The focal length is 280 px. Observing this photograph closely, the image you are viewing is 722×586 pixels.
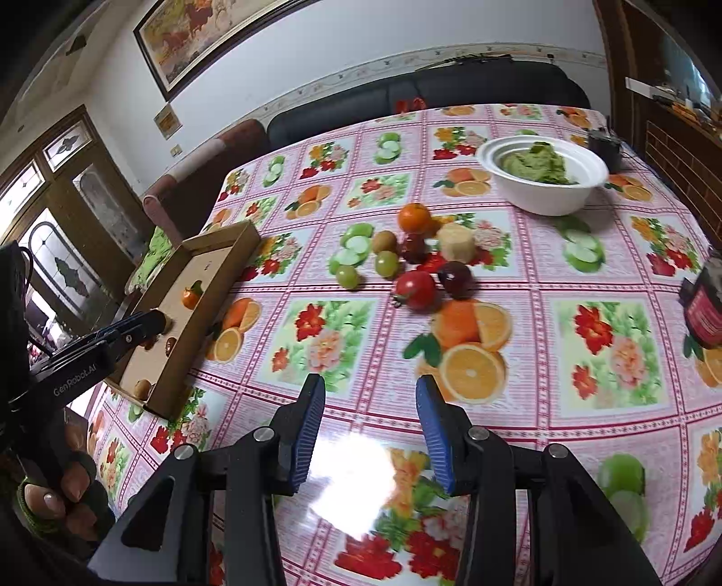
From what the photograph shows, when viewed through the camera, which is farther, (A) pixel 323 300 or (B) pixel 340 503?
(A) pixel 323 300

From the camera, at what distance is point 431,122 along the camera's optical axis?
41.1 centimetres

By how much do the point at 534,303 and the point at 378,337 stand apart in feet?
0.429

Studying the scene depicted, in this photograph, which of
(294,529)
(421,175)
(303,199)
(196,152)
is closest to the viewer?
(294,529)

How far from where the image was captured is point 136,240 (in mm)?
2366

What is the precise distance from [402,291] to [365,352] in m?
0.056

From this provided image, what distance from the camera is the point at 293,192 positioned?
460 mm

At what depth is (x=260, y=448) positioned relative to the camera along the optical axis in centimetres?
6.8

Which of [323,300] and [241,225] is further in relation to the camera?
[241,225]

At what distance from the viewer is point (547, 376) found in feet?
0.515

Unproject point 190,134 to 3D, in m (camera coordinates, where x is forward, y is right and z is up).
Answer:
(1.670, -1.541, 1.523)

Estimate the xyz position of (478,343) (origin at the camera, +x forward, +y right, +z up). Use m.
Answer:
(0.192, 0.081, -0.024)

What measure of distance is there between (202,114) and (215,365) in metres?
2.362

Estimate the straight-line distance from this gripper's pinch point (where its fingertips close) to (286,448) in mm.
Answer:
63

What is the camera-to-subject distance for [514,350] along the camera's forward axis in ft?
0.586

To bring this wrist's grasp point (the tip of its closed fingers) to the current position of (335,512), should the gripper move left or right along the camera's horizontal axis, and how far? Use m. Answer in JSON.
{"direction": "left", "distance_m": 0.022}

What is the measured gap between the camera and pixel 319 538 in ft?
0.433

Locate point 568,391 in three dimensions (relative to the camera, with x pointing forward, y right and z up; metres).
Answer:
(0.144, 0.134, -0.054)

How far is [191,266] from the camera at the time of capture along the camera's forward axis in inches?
17.32

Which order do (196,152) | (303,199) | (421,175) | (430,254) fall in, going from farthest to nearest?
(196,152) → (303,199) → (421,175) → (430,254)

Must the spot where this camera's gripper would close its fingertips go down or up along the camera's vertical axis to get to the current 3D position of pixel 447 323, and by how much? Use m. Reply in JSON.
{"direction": "up", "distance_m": 0.026}

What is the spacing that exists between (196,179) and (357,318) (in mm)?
1502

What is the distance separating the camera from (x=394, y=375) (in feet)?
0.652

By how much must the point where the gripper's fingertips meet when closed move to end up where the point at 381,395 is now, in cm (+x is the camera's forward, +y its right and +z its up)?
(6.2, 0.8, -2.4)

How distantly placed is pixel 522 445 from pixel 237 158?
1.885 m

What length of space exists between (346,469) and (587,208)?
353mm

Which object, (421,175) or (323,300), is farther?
(421,175)
